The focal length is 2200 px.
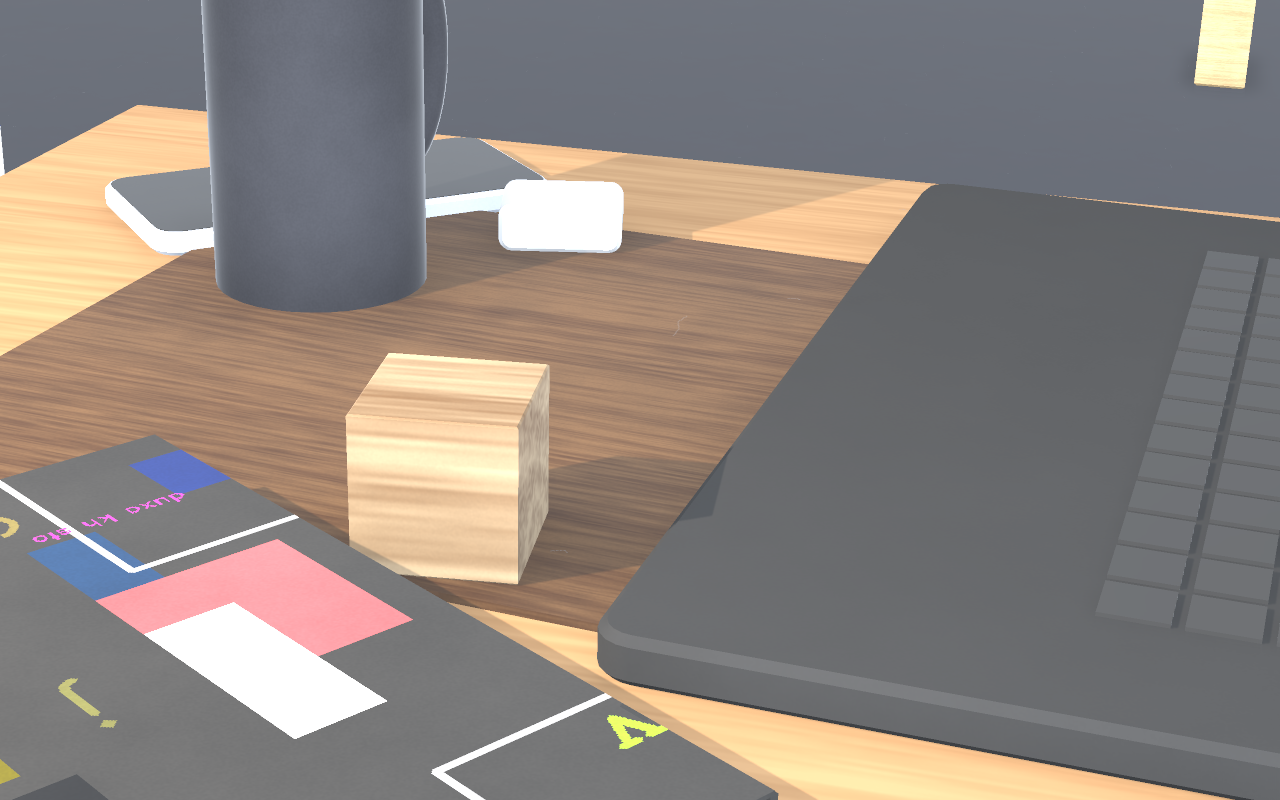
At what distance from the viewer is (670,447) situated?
57.8cm

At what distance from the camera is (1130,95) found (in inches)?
139.43

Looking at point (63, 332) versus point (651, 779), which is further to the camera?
point (63, 332)

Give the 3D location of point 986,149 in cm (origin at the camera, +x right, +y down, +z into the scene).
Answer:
(50.8, -36.7, 322.9)

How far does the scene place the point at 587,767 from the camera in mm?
396

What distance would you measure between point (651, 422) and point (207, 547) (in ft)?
0.511

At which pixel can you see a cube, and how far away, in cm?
(449, 466), 49.5 cm

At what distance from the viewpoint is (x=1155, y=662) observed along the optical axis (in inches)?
18.00

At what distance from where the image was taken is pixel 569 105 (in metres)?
3.403

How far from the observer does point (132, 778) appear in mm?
389

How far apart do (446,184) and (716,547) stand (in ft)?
0.988

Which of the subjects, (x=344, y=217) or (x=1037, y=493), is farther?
(x=344, y=217)

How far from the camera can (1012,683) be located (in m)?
0.448

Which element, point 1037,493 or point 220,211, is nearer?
point 1037,493

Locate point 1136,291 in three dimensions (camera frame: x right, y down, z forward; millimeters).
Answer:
(151, -33, 671)

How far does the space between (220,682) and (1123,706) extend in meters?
0.178

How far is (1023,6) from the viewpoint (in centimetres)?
414.2

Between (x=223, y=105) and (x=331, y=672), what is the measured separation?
274 millimetres
